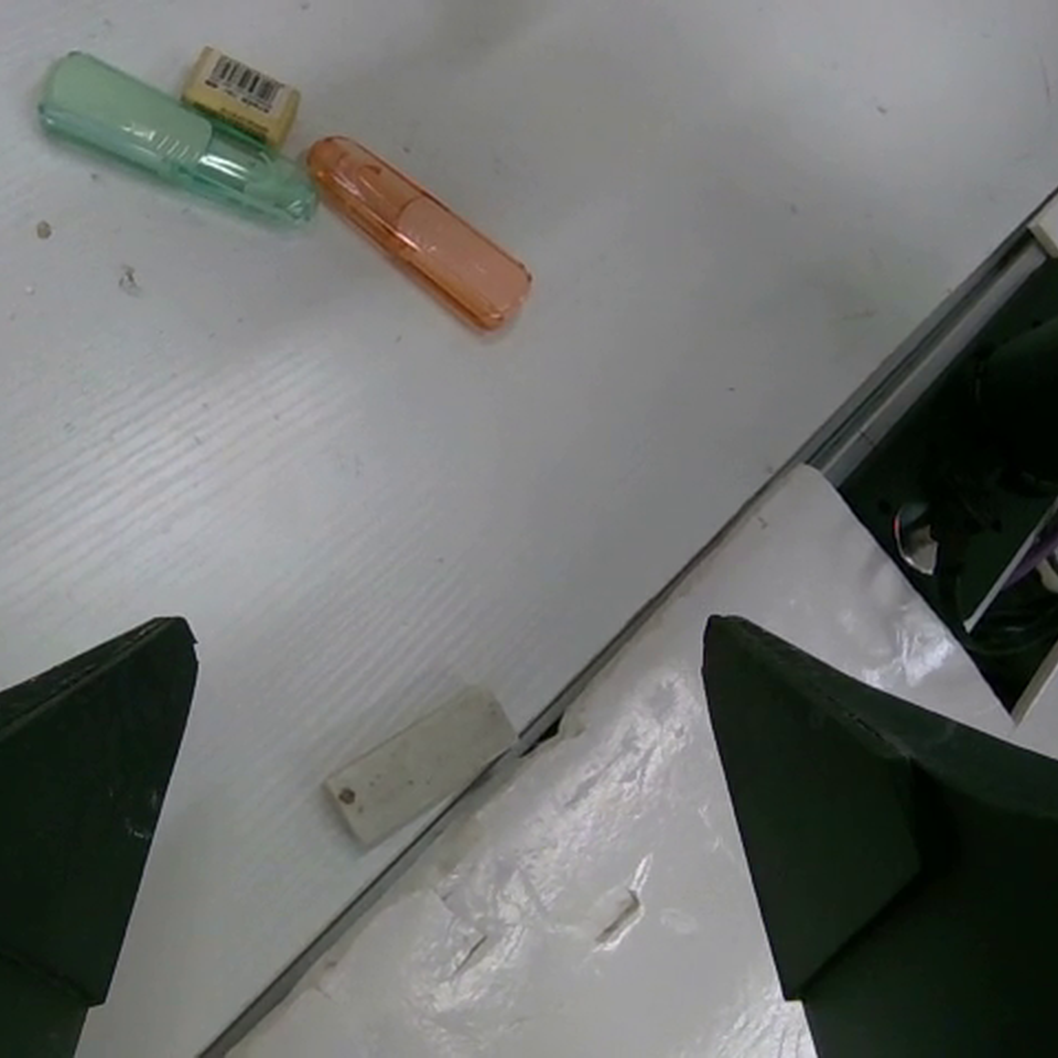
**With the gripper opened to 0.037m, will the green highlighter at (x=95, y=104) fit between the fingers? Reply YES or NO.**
YES.

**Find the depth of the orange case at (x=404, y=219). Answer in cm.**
Approximately 28.2cm.

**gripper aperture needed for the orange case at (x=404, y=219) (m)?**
Approximately 0.024m.

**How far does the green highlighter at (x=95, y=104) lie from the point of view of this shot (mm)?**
Approximately 255mm.

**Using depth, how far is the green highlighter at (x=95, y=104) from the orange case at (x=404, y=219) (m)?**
Approximately 0.097m.

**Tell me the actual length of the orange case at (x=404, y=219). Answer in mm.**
Approximately 85mm.

